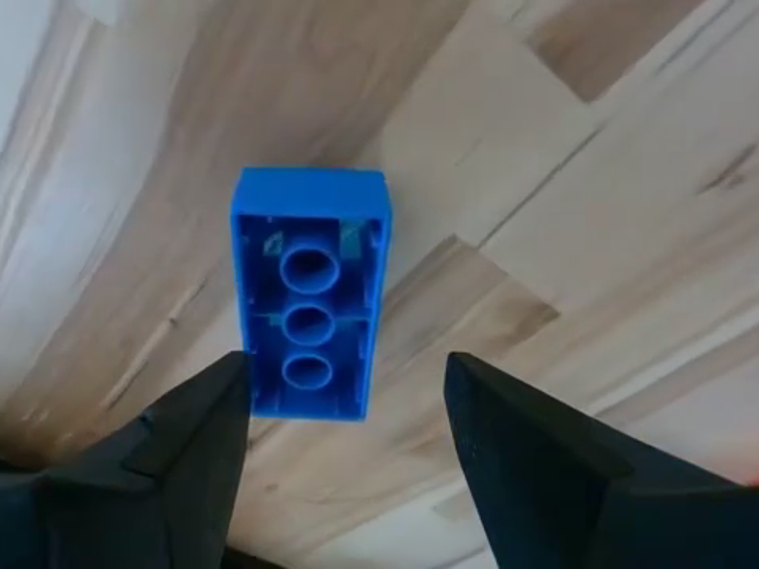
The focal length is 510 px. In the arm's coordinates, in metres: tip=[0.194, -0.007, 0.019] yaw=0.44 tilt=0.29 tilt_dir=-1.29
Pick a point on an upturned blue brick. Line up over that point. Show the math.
Upturned blue brick: pixel (310, 296)
Spot straight below the gripper: (356, 331)
Error right in the picture ≈ -0.011 m
Error up in the picture ≈ 0.010 m
Picture right, in the arm's axes = (cos(yaw), sin(yaw)) = (cos(0.44), sin(0.44)) = (0.905, 0.426)
Picture up, in the arm's axes = (-sin(yaw), cos(yaw)) = (-0.426, 0.905)
Move = error right × picture right + error up × picture up = -0.011 × (0.905, 0.426) + 0.010 × (-0.426, 0.905) = (-0.014, 0.004) m
New position = tip + move = (0.194, -0.007) + (-0.014, 0.004) = (0.180, -0.003) m
Length of the move = √((-0.014)² + 0.004²) = 0.015 m
Lined up before the move (within 0.02 m)? 0.015 < 0.02, so yes
